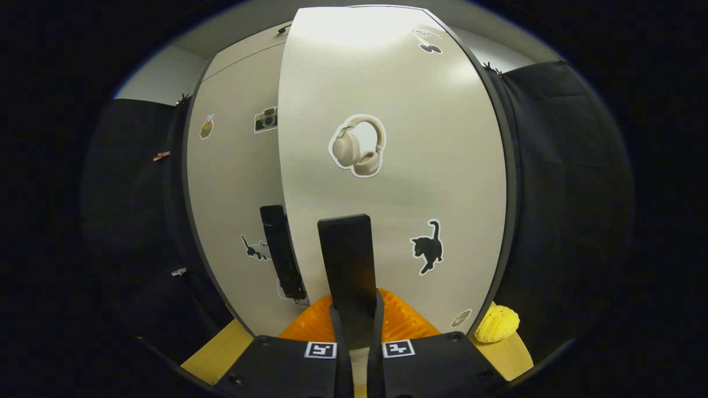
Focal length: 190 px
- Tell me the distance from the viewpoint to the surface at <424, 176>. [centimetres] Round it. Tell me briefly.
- 13 cm, roughly.
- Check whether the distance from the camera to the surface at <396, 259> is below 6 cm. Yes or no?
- No
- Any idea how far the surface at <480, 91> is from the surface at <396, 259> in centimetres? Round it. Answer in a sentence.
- I'd say 19 cm.
